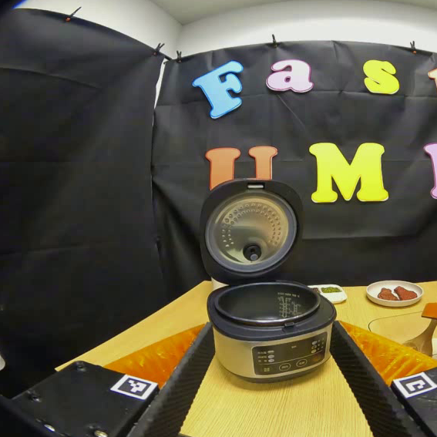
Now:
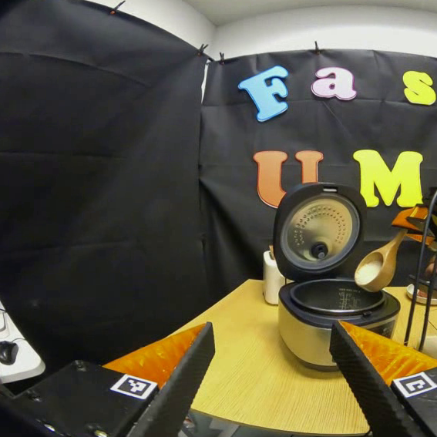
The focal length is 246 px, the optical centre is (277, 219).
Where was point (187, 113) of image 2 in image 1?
[140, 114]
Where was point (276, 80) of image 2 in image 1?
[230, 76]
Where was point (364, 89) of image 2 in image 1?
[322, 80]
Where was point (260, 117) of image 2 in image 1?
[214, 114]
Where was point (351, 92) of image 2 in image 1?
[308, 84]
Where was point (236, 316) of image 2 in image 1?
[183, 320]
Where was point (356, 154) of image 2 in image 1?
[312, 148]
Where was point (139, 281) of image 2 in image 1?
[97, 285]
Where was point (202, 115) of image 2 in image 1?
[156, 114]
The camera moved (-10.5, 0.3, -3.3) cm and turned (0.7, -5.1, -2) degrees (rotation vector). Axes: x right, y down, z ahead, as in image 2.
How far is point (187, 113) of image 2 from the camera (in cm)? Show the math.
Match in image 1: (140, 114)
Lens distortion: too large to triangulate
Depth ≈ 100.7 cm
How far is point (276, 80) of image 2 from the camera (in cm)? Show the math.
Match in image 1: (230, 76)
Lens distortion: too large to triangulate
Depth ≈ 105.9 cm
